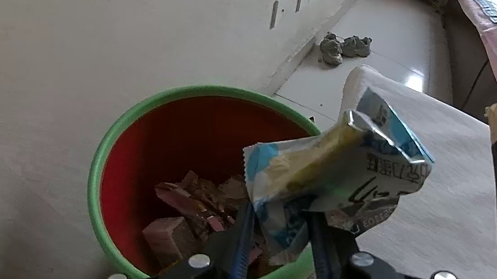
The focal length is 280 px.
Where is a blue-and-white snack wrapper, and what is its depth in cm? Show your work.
Location: (352, 172)
Opposite edges: (256, 213), (416, 136)
Span in pixels = √((416 - 256)² + (213 - 136)²) = 178 px
Real span ≈ 6.7 cm
Depth = focal length × real span / span in pixels = 280 × 6.7 / 178 = 10.5 cm
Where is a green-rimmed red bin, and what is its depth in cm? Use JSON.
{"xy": [200, 130], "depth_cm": 33.9}
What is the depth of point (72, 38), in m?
0.229
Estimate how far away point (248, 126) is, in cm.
34.0
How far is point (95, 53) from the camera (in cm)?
27.2
